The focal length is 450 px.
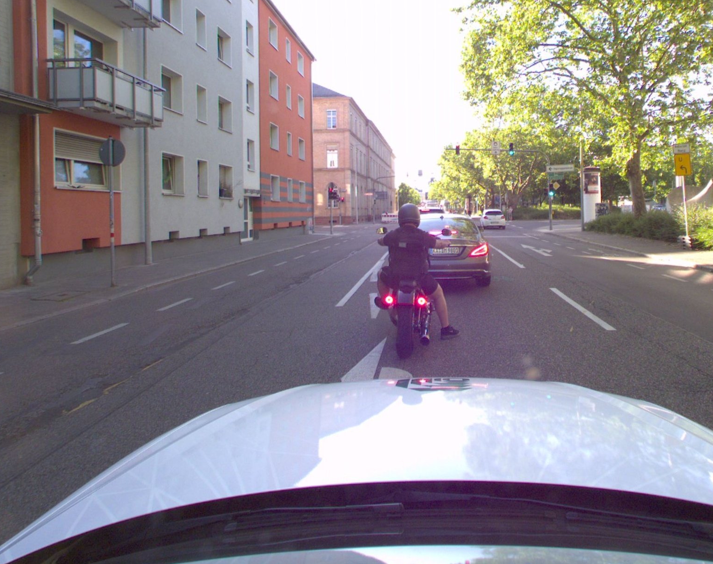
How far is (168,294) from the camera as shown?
32.8ft

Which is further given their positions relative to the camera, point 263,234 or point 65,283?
point 263,234

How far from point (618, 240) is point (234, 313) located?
16.3 m

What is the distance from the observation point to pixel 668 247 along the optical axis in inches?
558

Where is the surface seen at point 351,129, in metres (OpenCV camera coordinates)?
(-0.42, -16.34, 47.86)

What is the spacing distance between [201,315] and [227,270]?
5.99m

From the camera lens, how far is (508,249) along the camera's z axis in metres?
16.0

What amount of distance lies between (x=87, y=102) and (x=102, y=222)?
3.25 meters

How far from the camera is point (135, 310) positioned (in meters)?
8.46

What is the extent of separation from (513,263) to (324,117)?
40269 mm

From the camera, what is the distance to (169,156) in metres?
15.9

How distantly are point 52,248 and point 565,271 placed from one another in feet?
38.4

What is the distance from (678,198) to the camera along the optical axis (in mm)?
16053

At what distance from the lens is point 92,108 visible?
10688 millimetres

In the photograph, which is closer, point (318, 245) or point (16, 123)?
point (16, 123)

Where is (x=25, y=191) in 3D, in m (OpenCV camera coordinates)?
(-6.84, -1.98, 10.55)

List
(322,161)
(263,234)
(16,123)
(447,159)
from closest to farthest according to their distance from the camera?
(16,123), (263,234), (322,161), (447,159)

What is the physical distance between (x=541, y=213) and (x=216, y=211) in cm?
4061

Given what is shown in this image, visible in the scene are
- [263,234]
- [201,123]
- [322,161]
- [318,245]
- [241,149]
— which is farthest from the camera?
[322,161]

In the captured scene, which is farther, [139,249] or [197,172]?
[197,172]

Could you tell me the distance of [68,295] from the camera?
9983 mm

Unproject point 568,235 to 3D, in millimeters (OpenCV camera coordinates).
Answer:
(11086, -2281, 22039)

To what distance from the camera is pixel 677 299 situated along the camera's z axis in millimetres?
6886
